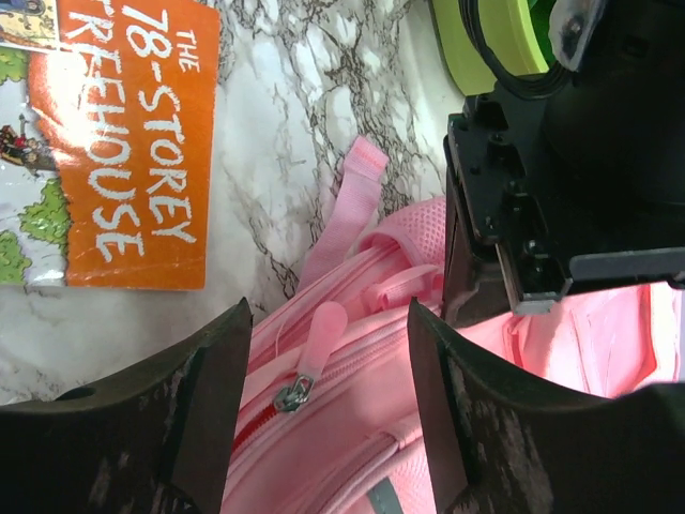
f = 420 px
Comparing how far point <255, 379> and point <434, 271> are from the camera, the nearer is point <255, 379>.
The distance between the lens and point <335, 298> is 0.21 m.
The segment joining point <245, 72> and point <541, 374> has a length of 0.21 m.
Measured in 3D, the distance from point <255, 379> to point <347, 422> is 0.04 m.
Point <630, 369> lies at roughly 0.27 m from the camera.
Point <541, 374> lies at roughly 0.20 m from the camera.
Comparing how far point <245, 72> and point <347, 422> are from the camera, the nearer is point <347, 422>.
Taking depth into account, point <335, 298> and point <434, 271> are 0.05 m apart.
